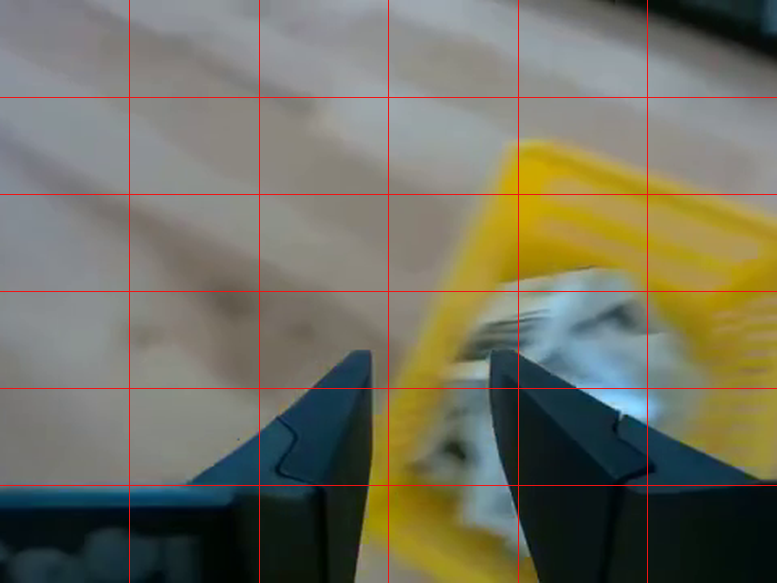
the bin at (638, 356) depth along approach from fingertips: 8 cm.
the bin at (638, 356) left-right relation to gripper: Right.
